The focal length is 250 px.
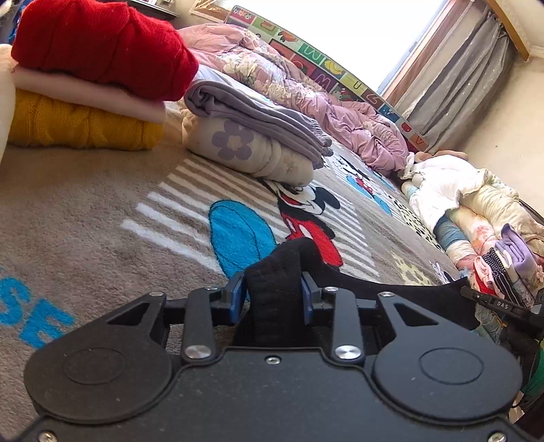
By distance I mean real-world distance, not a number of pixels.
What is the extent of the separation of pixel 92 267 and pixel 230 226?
13.7 cm

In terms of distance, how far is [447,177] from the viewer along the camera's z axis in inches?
41.23

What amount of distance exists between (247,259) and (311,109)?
124.7 cm

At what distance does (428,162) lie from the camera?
1.33 metres

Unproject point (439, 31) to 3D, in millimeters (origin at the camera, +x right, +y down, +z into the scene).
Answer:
(1274, -1443, 1217)

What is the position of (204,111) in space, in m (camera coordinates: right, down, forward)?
(-0.080, -0.125, 0.267)

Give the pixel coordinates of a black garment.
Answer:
(277, 269)

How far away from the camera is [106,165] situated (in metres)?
0.20

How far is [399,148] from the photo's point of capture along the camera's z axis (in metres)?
1.40

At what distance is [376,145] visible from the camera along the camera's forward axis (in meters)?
1.38

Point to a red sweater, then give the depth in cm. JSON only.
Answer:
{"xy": [102, 44], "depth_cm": 13.0}

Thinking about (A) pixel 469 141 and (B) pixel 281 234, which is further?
(A) pixel 469 141

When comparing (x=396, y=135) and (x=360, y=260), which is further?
(x=396, y=135)

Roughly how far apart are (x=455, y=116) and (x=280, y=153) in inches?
78.69

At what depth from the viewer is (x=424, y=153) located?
155.4cm

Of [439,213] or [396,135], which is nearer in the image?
[439,213]

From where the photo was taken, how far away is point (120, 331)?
6.3 cm

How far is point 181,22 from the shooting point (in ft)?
4.15

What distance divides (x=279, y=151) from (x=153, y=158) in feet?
0.56
